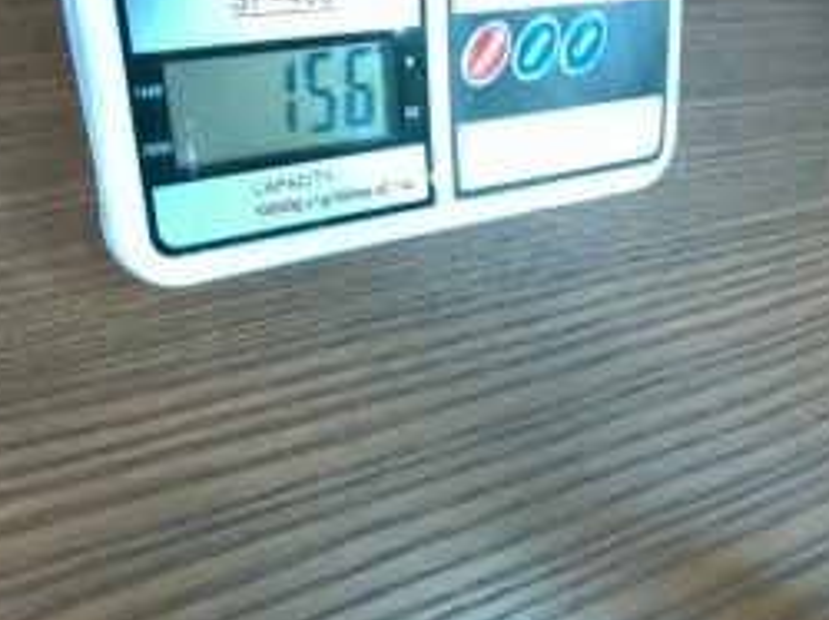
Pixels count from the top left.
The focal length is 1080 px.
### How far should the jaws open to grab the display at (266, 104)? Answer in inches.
Maybe 0.7 in.

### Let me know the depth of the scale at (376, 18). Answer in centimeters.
That's 21.9 cm.

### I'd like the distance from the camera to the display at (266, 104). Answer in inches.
Estimated at 8.3 in.

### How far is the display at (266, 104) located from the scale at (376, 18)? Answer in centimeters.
Approximately 3.0 cm.

